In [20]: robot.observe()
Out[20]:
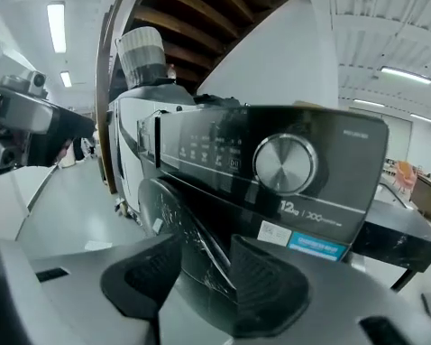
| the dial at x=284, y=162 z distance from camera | 13 centimetres |
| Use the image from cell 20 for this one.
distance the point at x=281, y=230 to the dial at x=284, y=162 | 9 centimetres |
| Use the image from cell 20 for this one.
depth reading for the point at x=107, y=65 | 104 centimetres |
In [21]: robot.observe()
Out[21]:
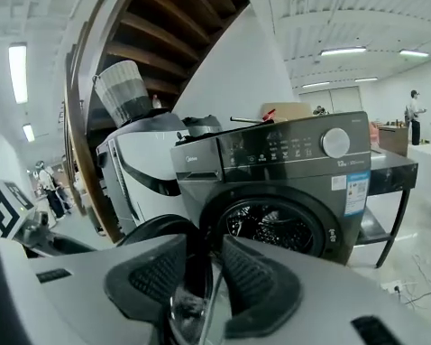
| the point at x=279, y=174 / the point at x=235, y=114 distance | 156 centimetres |
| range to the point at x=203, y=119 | 139 centimetres |
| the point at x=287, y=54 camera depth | 261 centimetres |
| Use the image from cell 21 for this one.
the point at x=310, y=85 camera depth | 440 centimetres |
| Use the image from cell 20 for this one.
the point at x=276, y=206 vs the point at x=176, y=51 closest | the point at x=276, y=206 |
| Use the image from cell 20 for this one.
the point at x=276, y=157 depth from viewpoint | 13 centimetres |
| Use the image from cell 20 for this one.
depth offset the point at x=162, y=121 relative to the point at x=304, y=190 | 14 centimetres |
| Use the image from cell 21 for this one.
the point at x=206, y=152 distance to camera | 40 centimetres |
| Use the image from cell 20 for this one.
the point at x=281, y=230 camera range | 16 centimetres |
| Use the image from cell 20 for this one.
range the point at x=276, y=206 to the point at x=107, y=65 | 202 centimetres |
